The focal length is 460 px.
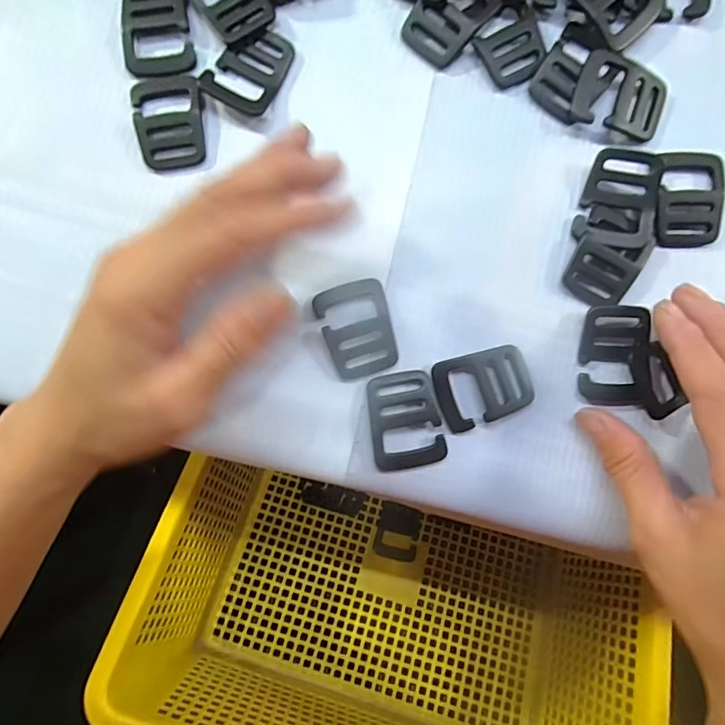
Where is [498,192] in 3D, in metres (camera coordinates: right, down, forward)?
(0.064, -0.081, 0.220)

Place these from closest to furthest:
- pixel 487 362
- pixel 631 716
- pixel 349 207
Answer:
pixel 349 207, pixel 487 362, pixel 631 716

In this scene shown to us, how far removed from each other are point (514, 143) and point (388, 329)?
0.107m

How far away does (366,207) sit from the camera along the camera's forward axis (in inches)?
8.58

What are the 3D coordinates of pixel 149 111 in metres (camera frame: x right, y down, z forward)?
(-0.100, -0.118, 0.218)

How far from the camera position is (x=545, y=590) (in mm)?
369

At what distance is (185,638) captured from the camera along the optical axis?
1.039 ft

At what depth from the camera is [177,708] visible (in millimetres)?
258

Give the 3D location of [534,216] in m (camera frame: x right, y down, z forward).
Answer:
(0.081, -0.069, 0.219)

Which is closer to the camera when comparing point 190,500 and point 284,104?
point 284,104

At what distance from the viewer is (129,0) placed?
0.216 meters

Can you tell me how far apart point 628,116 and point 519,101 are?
4.9 centimetres

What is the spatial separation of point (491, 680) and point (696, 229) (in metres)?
0.325

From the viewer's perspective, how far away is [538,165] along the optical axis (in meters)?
0.220

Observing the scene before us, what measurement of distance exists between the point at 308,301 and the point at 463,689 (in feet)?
1.007

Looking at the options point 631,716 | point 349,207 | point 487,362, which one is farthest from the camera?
point 631,716

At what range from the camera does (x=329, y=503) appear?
377 millimetres

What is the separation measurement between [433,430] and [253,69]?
7.46 inches

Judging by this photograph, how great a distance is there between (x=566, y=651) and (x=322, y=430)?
10.33 inches

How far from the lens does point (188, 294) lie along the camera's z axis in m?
0.152

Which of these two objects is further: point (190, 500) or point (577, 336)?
point (190, 500)

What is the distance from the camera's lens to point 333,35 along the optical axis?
221 millimetres

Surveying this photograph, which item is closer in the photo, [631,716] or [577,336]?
[577,336]
